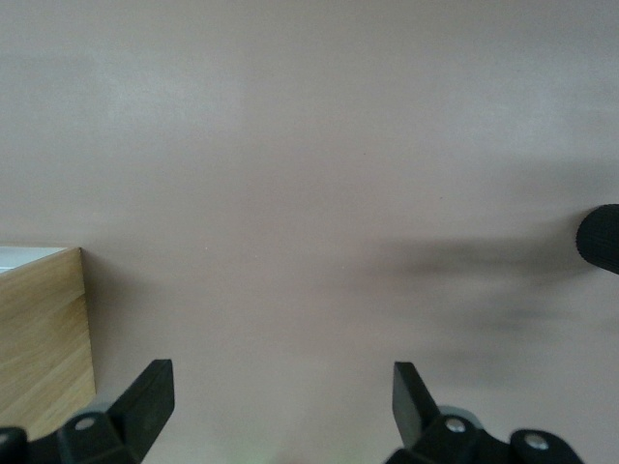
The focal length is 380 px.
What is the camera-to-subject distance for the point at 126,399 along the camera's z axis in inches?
4.79

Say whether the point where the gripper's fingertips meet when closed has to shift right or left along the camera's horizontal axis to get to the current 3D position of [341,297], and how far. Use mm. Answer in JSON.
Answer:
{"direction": "right", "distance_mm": 57}

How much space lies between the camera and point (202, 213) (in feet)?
1.809

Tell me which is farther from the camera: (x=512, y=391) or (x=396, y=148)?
(x=512, y=391)

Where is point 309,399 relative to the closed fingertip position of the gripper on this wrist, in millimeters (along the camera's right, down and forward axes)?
(7, 214, 450)

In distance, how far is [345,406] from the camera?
615mm

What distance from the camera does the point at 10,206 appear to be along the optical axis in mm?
554

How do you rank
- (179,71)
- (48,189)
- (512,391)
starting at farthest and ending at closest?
1. (512,391)
2. (48,189)
3. (179,71)

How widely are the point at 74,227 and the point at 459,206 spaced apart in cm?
57.3

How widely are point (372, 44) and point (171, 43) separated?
0.893 feet

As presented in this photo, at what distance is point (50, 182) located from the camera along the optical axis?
545mm

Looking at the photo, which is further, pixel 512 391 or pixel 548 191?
pixel 512 391

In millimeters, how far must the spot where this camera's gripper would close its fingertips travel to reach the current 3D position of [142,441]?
62

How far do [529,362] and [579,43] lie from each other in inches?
18.49

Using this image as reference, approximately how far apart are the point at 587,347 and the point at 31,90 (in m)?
0.915

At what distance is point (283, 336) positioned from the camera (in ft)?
1.938

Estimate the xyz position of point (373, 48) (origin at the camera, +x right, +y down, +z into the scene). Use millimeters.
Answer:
(83, -249, 501)

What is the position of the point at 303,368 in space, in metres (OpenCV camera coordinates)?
(-0.014, 0.218, 0.602)

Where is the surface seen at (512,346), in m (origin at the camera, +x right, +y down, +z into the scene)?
(0.317, 0.179, 0.588)

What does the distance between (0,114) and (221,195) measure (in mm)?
330

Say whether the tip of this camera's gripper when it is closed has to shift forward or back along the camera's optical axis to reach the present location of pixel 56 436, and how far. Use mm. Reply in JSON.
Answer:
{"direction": "back", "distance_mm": 58}

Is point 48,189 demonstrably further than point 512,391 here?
No

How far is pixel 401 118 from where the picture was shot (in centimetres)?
52.0

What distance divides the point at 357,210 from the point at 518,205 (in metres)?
0.236

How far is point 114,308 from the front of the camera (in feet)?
1.919

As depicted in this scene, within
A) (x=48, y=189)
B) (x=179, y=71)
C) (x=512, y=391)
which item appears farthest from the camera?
(x=512, y=391)

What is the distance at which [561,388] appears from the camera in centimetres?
60.2
